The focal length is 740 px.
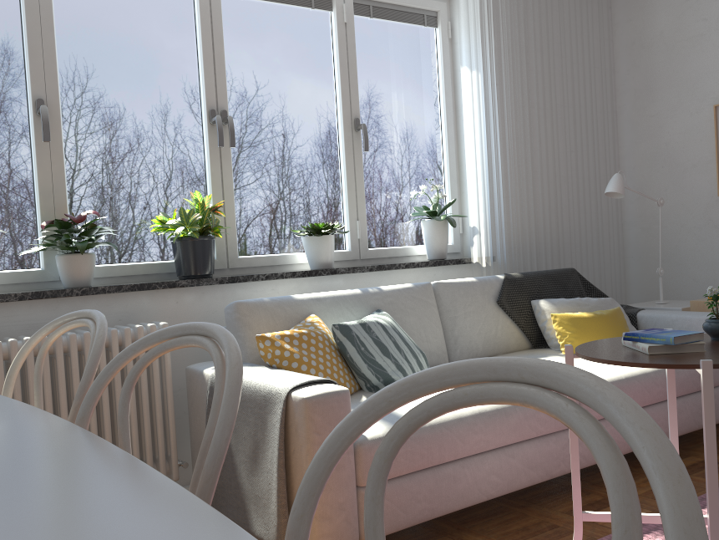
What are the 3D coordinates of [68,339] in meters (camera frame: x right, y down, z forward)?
(-1.06, 0.25, 2.69)

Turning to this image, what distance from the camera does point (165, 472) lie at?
9.40 feet

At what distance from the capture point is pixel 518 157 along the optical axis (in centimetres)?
419

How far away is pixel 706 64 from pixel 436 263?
6.69 ft

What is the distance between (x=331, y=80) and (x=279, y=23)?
0.39 metres

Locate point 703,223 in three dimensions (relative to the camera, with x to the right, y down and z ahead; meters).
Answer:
(2.05, -0.28, 4.40)

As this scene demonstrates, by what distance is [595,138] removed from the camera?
4594 mm

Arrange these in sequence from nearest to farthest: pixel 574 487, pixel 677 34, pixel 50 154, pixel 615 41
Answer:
pixel 574 487 → pixel 50 154 → pixel 677 34 → pixel 615 41

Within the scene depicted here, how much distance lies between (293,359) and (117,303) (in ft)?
2.74

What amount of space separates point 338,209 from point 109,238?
47.4 inches

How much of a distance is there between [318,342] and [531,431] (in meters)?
0.85

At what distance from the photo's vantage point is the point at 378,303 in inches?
129

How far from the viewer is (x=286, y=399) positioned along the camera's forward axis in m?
2.27

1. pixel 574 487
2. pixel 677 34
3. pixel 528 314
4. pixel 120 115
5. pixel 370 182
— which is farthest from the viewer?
pixel 677 34

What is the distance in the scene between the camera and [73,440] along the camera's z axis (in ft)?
3.39

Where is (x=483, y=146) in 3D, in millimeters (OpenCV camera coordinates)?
(674, -671, 4037)

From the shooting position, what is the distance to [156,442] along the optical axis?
2.89 meters

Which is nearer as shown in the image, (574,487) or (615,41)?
(574,487)

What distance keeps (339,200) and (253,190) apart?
1.65 ft

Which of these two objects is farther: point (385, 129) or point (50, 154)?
point (385, 129)

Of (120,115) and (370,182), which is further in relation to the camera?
(370,182)

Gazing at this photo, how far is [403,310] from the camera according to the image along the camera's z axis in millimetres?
3343

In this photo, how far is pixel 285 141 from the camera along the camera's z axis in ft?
12.2
